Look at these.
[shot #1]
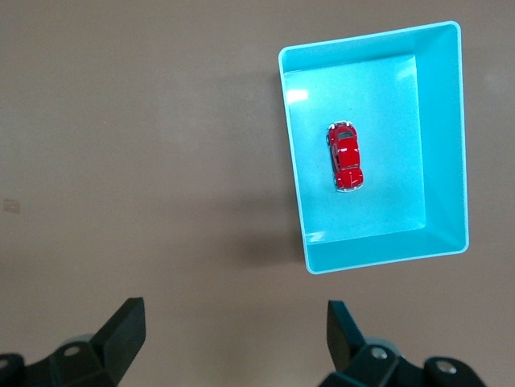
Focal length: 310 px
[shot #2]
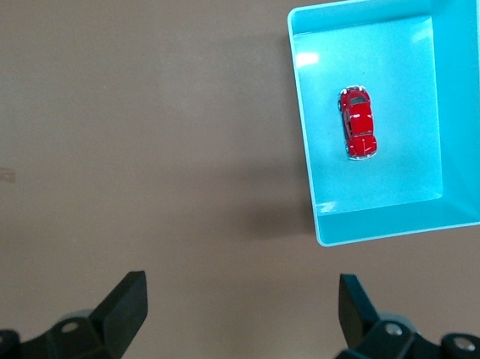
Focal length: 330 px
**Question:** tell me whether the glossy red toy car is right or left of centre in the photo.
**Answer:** Right

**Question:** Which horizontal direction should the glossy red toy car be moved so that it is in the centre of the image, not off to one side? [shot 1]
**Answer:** Left

